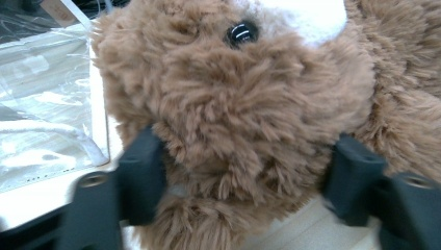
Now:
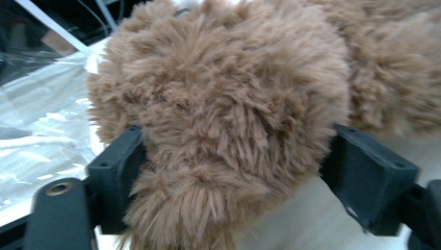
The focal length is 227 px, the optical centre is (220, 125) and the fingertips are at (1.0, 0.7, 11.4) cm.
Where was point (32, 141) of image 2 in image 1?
[31, 125]
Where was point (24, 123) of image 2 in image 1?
[12, 97]
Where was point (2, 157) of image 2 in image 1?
out of view
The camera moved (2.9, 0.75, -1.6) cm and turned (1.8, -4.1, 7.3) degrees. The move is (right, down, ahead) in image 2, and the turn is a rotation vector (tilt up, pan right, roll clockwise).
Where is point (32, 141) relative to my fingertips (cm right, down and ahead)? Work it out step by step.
Match in image 1: (31, 125)
Lens distortion: small
Without the rotation = (31, 125) rotated by (-1.8, 4.1, -7.3) degrees = (58, 154)
Disparity in x = 58 − 32 = 26 px
Pixels from centre = 58 − 220 = -162 px
Depth = (focal length × move right − pixels from centre × move ahead) ÷ disparity = (227 × 2.9 − (-162) × (-1.6)) ÷ 26 = (658.3 − 259.2) ÷ 26 = 399.1 ÷ 26 = 15.4 cm
Right of the camera = (x − centre x) × depth ÷ focal length = (32 − 220) × 15.4 ÷ 227 = -12.8 cm
Down from the camera = (y − centre y) × depth ÷ focal length = (141 − 125) × 15.4 ÷ 227 = 1.1 cm
From the fingertips = (right, down, depth) − fingertips = (-12.8, 1.1, 15.4) − (1.0, 0.7, 11.4) = (-13.8, 0.4, 4.0) cm
Between the fingers? no
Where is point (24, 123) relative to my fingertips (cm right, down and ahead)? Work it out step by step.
Match in image 1: (12, 97)
Lens distortion: small, but the shift is too small to rely on once the turn is undone
Depth ≈ 25.1 cm
Right of the camera ≈ -22.0 cm
Down from the camera ≈ -0.2 cm
From the fingertips = (right, down, depth) − fingertips = (-22.0, -0.2, 25.1) − (1.0, 0.7, 11.4) = (-23.0, -0.9, 13.7) cm
Between the fingers? no
